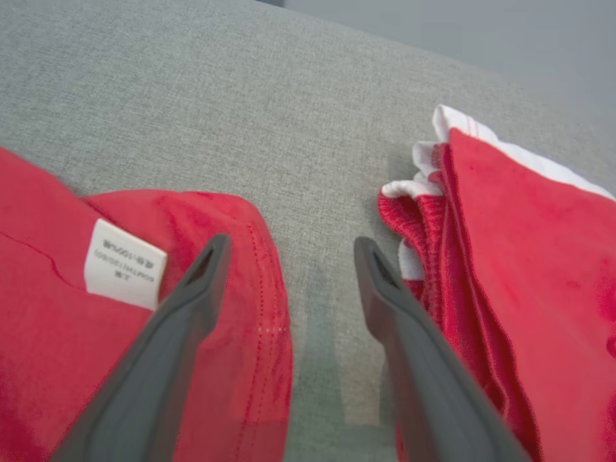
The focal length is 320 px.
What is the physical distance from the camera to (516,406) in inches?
3.64

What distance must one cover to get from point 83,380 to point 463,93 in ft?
0.91

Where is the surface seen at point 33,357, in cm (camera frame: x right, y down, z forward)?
(-10.3, 4.8, 11.1)

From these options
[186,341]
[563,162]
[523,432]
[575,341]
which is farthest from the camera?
[563,162]

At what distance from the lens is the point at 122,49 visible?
0.581 feet

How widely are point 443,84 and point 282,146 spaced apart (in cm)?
14.0

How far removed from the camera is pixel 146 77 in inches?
6.73

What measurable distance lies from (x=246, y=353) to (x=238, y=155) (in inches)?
3.81

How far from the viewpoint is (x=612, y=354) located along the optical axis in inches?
5.50

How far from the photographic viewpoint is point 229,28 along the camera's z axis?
0.676 ft

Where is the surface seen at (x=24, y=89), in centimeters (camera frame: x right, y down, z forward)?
(-14.8, -7.4, 15.3)

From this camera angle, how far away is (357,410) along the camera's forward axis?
131 mm

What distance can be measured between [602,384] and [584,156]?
18.5 cm

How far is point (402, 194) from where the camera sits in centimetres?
14.9

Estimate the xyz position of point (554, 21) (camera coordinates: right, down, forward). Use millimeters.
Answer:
(337, -287, 422)

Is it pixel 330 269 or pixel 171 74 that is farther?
pixel 171 74

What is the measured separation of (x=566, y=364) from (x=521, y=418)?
0.095 ft

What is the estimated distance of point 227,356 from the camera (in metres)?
0.12

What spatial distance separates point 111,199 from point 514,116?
26.7 cm

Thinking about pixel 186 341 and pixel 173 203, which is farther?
pixel 173 203

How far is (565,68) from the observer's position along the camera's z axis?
47.1 cm

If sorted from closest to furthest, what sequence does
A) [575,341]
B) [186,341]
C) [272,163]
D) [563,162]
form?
[186,341]
[575,341]
[272,163]
[563,162]

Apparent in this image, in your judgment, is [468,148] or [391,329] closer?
[391,329]
